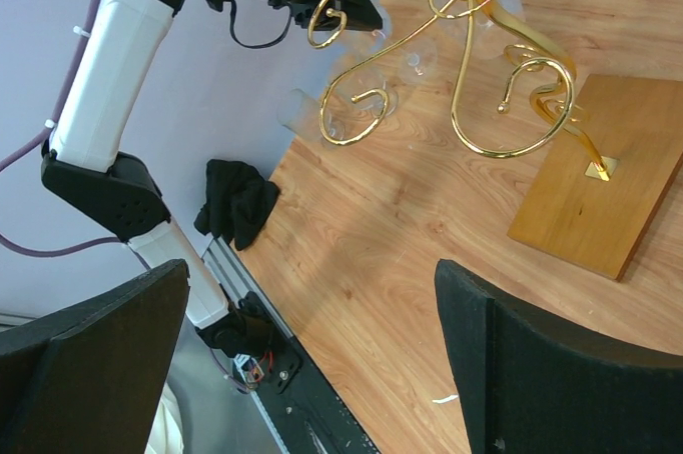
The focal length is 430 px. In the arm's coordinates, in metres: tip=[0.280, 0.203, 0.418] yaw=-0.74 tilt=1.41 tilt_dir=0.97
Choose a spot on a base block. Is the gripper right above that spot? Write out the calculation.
Base block: pixel (583, 218)
Where the gripper would land: (583, 381)
Gap right in the image ≈ 0.044 m
Gap up in the image ≈ 0.155 m
Image right, in the arm's axes = (cos(yaw), sin(yaw)) = (cos(-0.74), sin(-0.74)) = (0.738, -0.674)
Image up, in the arm's axes = (-sin(yaw), cos(yaw)) = (0.674, 0.738)
Move = gap right * image right + gap up * image up = 0.044 * (0.738, -0.674) + 0.155 * (0.674, 0.738) = (0.137, 0.085) m
Target = tip + move = (0.280, 0.203) + (0.137, 0.085) = (0.417, 0.288) m
Length of the move = sqrt(0.137^2 + 0.085^2) = 0.161 m
Lined up (within 0.02 m)? 0.161 >= 0.02, so no
